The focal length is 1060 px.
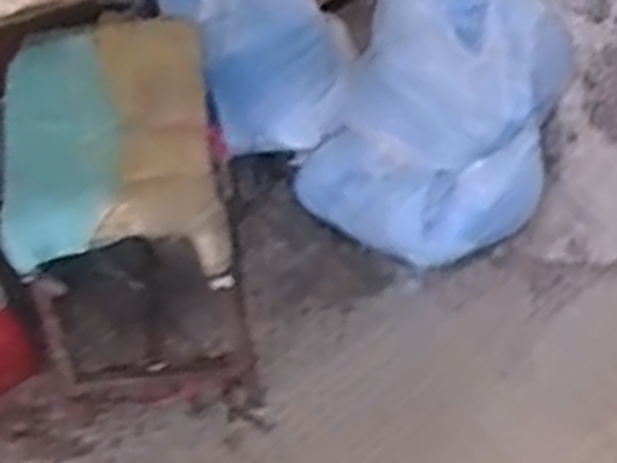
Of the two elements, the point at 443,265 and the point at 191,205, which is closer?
the point at 191,205

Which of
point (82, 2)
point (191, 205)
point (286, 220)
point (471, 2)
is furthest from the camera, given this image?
point (286, 220)

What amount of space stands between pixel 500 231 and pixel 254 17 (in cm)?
62.0

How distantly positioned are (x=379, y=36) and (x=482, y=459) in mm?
773

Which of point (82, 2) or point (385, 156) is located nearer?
point (82, 2)

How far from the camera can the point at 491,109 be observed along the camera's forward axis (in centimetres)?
189.7

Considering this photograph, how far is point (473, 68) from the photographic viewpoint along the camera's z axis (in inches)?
73.90

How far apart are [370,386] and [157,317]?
40.4 cm

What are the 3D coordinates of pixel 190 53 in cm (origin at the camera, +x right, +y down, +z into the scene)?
(-17.5, -26.4, 160.6)

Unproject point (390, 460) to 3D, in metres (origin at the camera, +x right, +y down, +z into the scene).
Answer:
(0.139, 0.390, 1.781)

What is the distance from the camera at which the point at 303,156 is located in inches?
84.61

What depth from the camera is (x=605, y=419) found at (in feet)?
5.880

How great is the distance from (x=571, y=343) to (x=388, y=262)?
0.389 m

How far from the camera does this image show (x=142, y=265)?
1880 millimetres

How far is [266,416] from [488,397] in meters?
0.392

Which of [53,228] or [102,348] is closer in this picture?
[53,228]

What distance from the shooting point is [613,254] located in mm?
2058

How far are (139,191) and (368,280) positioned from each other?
0.664 m

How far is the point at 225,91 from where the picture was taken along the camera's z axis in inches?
79.04

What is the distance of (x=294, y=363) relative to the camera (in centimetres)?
190.2

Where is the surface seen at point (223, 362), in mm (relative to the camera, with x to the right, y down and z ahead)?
(-147, 228, 1845)

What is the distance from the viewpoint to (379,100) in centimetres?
193.1

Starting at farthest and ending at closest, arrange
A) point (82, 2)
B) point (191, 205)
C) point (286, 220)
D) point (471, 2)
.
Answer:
1. point (286, 220)
2. point (471, 2)
3. point (82, 2)
4. point (191, 205)
